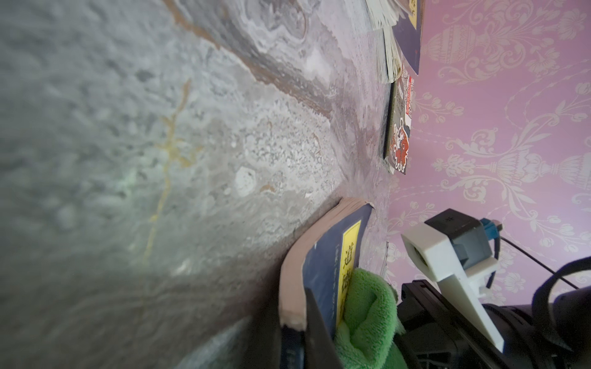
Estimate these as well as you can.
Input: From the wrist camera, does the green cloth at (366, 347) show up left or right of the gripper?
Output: Right
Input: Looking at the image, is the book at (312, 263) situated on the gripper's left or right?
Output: Right
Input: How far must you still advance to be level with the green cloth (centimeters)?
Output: ~1.5 cm
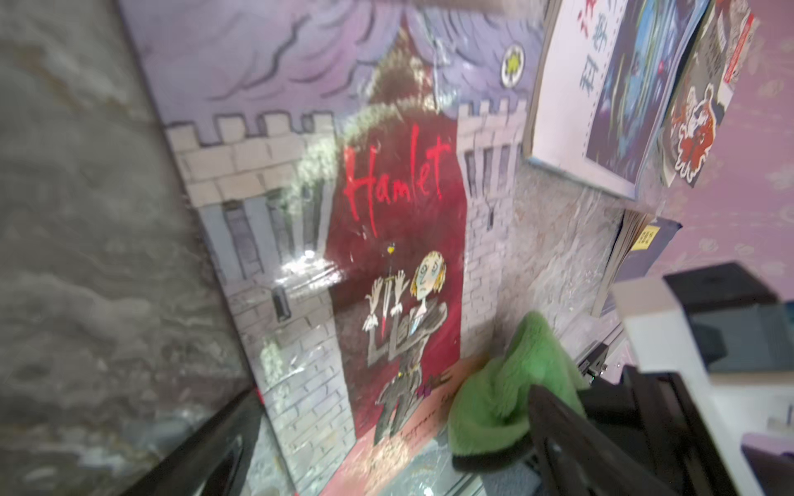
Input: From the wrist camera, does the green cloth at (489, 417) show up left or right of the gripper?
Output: Right
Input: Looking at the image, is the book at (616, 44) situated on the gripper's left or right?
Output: Right
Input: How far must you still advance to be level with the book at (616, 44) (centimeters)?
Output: ~16.4 cm
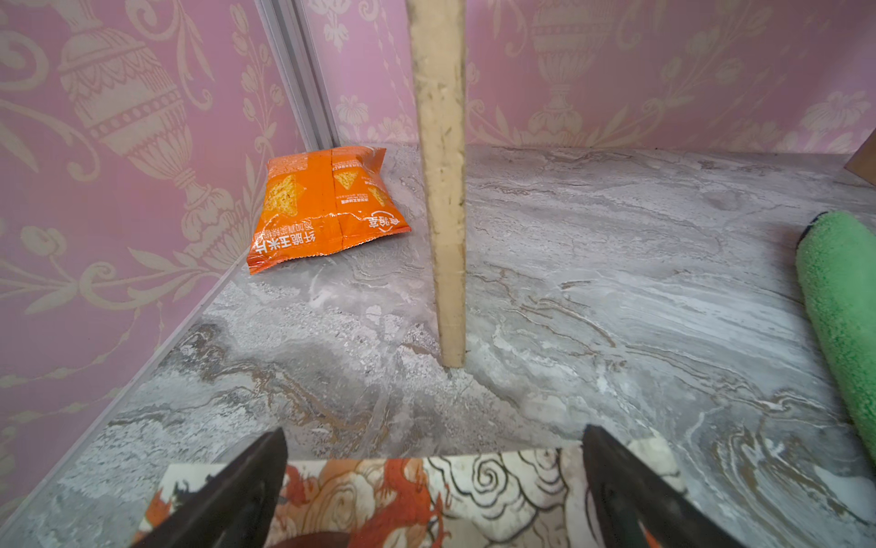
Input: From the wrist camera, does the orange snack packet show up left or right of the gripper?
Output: Left
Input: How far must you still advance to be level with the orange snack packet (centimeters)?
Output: ~18.4 cm
